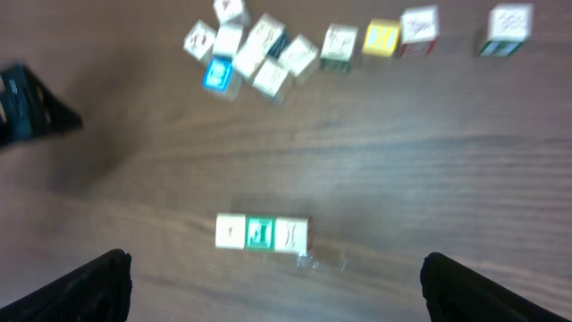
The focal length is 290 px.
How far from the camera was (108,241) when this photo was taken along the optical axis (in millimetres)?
349

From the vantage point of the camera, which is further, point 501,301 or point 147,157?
point 147,157

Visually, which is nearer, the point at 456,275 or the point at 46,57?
the point at 456,275

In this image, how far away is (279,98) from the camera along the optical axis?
1.018 feet

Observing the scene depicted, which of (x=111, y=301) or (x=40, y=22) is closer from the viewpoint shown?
(x=111, y=301)

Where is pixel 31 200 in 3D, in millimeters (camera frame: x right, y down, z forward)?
(-339, 55, 386)

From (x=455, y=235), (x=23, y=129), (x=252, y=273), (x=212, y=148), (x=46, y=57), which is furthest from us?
(x=46, y=57)

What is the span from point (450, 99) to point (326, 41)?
0.441ft

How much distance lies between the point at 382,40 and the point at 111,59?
0.348m

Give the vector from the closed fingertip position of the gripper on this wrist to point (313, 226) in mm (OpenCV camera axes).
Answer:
(31, 33, 201)

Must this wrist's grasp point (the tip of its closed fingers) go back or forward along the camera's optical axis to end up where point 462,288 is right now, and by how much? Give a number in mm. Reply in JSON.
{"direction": "back", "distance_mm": 18}

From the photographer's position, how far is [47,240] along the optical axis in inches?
14.59

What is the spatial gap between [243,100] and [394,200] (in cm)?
19.5

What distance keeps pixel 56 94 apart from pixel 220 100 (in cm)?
25.5

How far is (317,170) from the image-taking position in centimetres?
30.3

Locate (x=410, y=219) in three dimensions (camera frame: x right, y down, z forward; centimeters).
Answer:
(12.1, 5.7, 27.6)

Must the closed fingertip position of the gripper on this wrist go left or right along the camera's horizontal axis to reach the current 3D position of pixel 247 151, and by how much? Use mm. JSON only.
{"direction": "left", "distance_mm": 40}

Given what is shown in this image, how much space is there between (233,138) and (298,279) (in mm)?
167

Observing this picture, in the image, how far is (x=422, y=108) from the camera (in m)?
0.288

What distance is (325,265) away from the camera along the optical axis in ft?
0.944

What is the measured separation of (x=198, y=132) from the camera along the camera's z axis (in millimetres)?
342

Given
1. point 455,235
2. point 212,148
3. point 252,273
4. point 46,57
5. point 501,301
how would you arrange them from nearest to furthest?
point 501,301
point 455,235
point 252,273
point 212,148
point 46,57

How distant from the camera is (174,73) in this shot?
362 mm

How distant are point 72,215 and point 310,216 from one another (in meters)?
0.305

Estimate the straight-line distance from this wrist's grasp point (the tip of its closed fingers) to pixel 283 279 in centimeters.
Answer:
21.8

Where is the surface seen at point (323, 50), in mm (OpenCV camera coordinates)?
(40, -110, 291)

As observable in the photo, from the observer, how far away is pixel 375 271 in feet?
0.906
